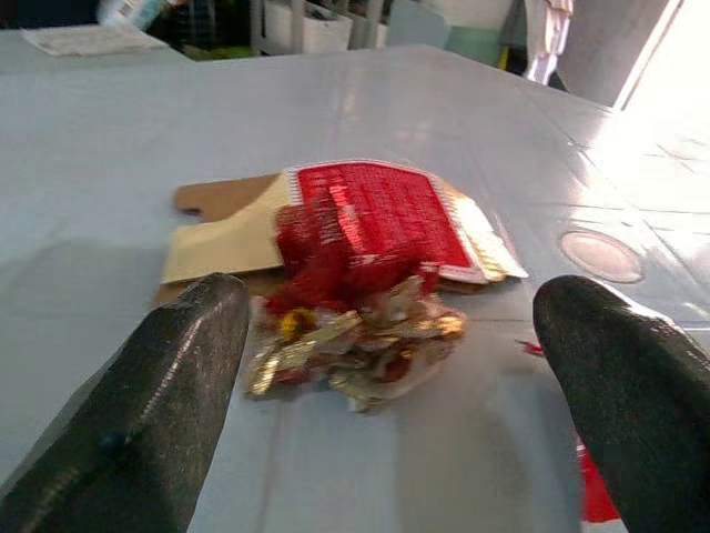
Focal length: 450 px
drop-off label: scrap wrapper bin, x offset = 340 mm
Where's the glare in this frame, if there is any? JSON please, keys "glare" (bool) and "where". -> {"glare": true, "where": "upper right"}
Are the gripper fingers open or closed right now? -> The gripper fingers are open, with a gap between them.
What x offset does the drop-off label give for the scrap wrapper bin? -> The label gives an x offset of 340 mm.
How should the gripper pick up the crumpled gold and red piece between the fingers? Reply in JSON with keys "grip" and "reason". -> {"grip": "close gently around the bunched part", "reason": "it looks light and thin, so it could crush or tear"}
I want the one farther from the camera, pixel (72, 141) or the crumpled foil wrapper at (355, 334). -> pixel (72, 141)
Is it more than 130 mm from the camera to pixel (13, 116)? -> Yes
